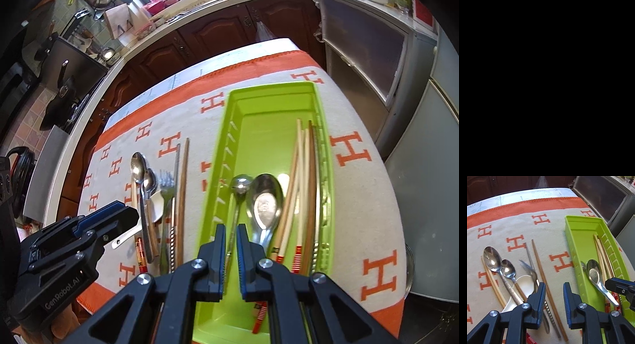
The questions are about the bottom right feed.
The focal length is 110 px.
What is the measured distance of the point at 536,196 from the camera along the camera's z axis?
377 millimetres

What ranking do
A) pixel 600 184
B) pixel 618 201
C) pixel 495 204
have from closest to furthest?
pixel 495 204
pixel 618 201
pixel 600 184

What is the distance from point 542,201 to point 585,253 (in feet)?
0.830

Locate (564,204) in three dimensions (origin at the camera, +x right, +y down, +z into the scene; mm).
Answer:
(48, -204, 356)

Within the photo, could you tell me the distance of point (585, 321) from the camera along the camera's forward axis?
63 mm

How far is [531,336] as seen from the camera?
0.165m

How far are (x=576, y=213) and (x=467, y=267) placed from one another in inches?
14.61

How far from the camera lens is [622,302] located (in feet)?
0.649

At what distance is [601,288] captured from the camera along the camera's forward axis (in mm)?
208

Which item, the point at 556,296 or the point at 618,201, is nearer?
the point at 556,296

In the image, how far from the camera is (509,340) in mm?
45

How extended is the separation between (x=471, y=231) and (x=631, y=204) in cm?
80.8

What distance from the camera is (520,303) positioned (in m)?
0.183

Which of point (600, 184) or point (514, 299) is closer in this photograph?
point (514, 299)

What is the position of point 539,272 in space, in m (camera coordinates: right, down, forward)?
(-0.025, 0.027, 0.228)

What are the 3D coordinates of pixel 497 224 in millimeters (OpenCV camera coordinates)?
(-162, -104, 281)

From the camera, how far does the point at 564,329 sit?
0.177 meters

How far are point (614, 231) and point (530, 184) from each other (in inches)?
31.87

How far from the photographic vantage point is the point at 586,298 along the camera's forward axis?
17.5cm

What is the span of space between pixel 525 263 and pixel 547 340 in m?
0.171

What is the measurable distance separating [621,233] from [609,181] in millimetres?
374

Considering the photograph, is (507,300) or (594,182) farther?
(594,182)

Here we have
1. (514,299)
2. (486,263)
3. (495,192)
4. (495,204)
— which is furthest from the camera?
(495,192)
